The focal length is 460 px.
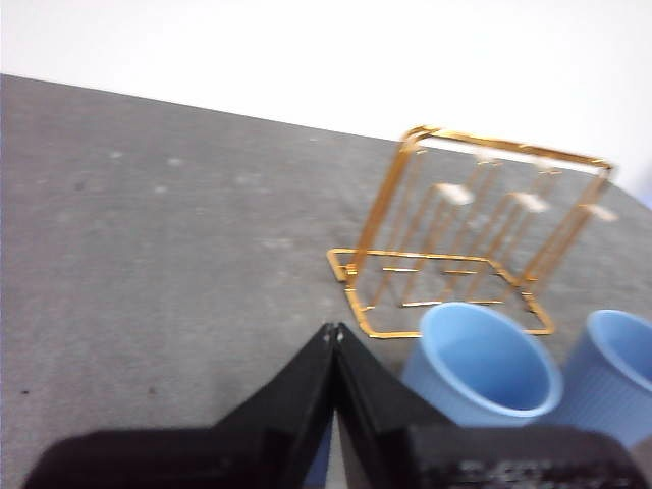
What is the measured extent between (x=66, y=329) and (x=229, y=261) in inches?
5.93

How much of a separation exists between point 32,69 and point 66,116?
4.88 inches

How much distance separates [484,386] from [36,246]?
36.8 cm

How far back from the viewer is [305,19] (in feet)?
2.28

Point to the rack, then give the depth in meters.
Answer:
(514, 148), 0.399 meters

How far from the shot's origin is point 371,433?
7.7cm

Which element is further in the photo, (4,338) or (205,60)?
(205,60)

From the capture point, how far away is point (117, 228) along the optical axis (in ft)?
1.42

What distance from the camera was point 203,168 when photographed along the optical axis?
57.1cm

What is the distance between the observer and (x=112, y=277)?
38.0 cm

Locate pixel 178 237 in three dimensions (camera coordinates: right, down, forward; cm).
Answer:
(-14.9, -0.7, 44.7)

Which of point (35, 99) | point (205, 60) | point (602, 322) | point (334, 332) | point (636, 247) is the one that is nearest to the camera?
point (334, 332)

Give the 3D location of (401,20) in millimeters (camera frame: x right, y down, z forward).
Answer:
(108, -355, 735)

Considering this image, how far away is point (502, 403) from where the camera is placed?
302mm

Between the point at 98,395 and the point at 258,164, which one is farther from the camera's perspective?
the point at 258,164

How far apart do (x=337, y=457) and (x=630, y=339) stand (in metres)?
0.24

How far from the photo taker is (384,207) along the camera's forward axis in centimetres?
40.1

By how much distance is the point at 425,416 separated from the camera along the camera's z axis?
0.268 feet
